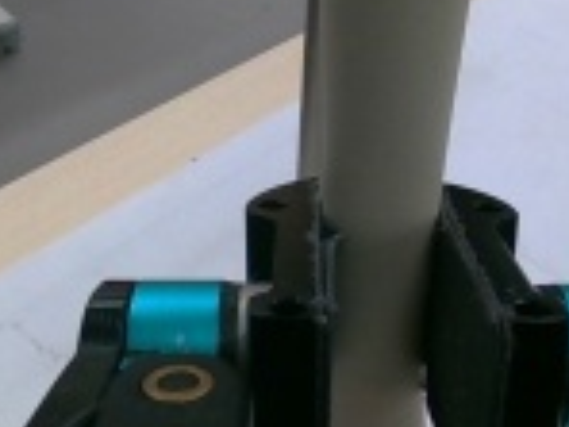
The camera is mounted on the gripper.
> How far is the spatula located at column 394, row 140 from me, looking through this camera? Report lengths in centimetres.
About 9.1 cm
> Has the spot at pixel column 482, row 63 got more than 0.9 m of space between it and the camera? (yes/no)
No
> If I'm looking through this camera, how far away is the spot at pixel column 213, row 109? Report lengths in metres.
About 0.541 m
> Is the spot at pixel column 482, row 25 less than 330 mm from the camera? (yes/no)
No
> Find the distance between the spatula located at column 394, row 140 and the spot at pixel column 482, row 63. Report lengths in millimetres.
About 507 mm
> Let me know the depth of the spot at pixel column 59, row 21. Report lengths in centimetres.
About 181.8 cm
